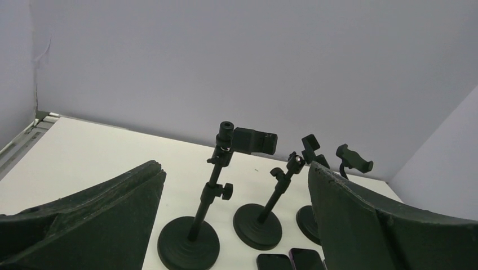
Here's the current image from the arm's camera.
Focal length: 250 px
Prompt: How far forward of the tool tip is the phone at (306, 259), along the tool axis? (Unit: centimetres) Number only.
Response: 4.2

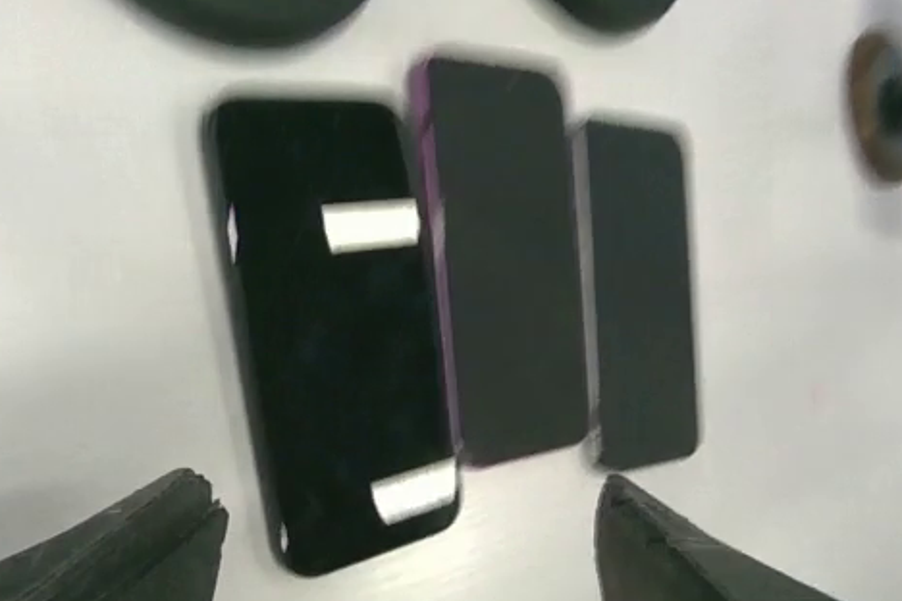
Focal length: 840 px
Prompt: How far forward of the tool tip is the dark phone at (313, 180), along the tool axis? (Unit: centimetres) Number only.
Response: 13.1

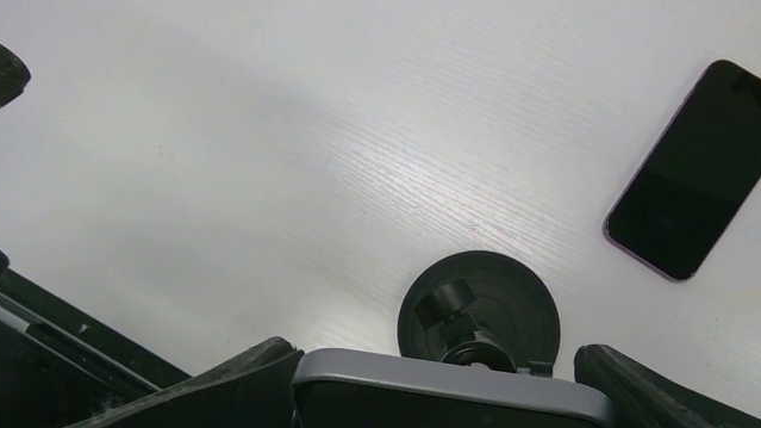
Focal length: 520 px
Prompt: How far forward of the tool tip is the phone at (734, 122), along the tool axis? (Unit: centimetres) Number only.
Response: 22.7

